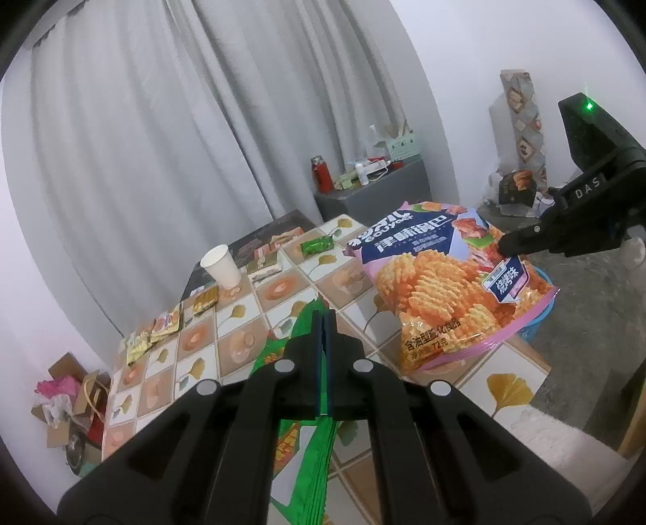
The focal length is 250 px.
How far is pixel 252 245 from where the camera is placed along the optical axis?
0.930m

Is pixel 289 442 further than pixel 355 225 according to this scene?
No

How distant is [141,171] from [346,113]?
1.122 m

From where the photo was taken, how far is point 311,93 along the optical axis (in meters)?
1.093

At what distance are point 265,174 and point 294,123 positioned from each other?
31.9 centimetres

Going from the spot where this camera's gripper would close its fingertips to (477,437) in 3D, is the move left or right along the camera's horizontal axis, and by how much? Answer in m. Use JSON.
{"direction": "right", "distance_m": 0.043}

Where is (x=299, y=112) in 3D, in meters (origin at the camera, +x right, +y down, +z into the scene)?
(-0.126, -0.738, 1.107)

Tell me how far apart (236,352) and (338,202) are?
873 millimetres

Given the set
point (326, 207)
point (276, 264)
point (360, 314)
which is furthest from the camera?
point (326, 207)

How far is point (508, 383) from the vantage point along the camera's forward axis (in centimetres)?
15.5

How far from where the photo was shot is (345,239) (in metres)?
0.530

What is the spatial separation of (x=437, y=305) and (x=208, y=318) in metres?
0.445

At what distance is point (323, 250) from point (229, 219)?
0.818 m

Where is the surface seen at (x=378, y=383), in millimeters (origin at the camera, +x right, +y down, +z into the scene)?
(16, 38, 68)

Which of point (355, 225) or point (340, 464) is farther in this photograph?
point (355, 225)

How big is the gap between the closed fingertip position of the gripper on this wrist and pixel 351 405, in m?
0.067

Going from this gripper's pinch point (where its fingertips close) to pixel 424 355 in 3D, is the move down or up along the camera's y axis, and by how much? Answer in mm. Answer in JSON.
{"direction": "down", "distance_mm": 35}

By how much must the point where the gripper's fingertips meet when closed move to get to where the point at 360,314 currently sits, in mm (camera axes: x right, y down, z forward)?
(47, 39, 190)

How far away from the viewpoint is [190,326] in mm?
461

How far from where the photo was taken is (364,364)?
0.257 ft

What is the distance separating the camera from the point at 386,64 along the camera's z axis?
3.453 ft

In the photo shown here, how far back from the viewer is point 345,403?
66 mm

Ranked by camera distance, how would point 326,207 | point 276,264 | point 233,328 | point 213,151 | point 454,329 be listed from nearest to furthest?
point 454,329 → point 233,328 → point 276,264 → point 213,151 → point 326,207

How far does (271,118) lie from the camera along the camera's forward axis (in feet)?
3.334

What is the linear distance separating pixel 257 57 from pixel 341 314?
126.3 centimetres

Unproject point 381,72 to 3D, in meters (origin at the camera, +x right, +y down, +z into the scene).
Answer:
(0.320, -1.046, 1.088)
